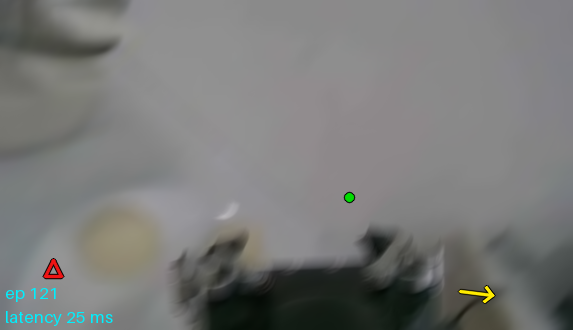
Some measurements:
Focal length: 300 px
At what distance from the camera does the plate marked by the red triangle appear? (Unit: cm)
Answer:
26.6 cm
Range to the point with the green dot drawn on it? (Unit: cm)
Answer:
62.0 cm
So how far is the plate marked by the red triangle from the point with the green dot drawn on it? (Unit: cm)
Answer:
49.3 cm
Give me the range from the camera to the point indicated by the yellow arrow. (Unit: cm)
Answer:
40.5 cm
